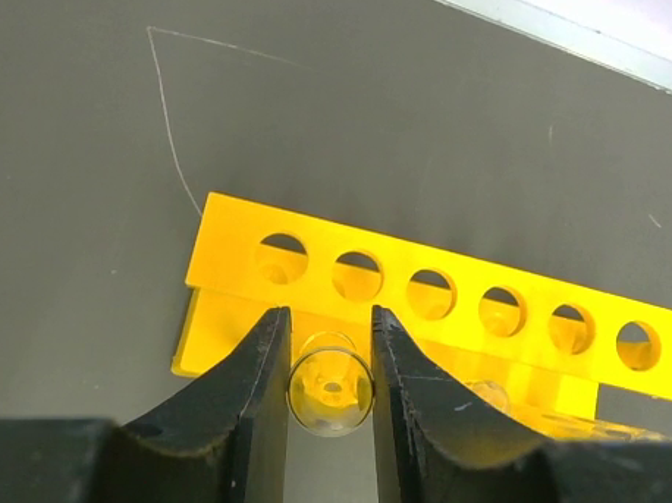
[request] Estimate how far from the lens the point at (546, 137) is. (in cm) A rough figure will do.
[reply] Roughly 36cm.
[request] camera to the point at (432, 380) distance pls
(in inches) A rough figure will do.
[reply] 4in from the camera.
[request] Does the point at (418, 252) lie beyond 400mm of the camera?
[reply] Nope.
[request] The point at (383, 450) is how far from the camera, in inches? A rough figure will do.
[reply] Roughly 4in from the viewpoint.
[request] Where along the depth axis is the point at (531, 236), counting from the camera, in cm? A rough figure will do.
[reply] Its depth is about 35cm.
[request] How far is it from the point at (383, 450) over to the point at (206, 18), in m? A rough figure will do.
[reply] Around 0.30m, point to point.
